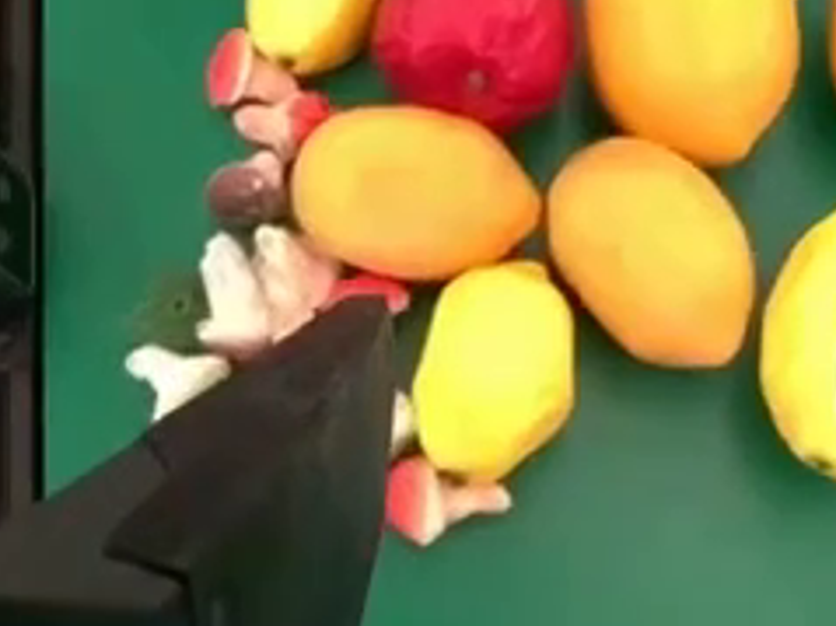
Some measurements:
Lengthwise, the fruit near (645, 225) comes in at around 3.1 inches.
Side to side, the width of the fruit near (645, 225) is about 2.2 inches.
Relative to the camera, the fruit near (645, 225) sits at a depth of 14.0 inches.
